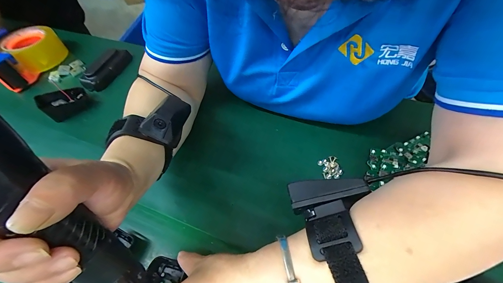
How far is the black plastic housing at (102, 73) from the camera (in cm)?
43.9
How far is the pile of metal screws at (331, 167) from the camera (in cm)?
29.9
